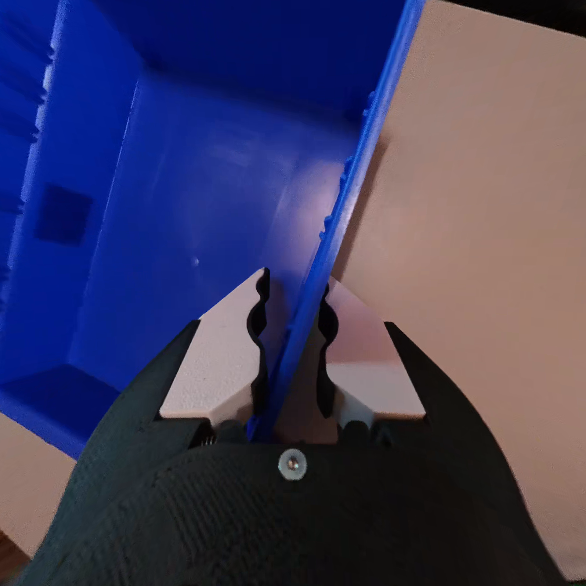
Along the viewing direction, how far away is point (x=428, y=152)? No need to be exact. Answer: 15 centimeters
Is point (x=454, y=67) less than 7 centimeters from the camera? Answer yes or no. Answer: no
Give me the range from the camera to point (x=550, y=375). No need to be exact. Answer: 15 centimeters
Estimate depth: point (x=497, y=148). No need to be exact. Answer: 15 centimeters
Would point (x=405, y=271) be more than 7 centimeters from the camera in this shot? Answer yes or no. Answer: yes
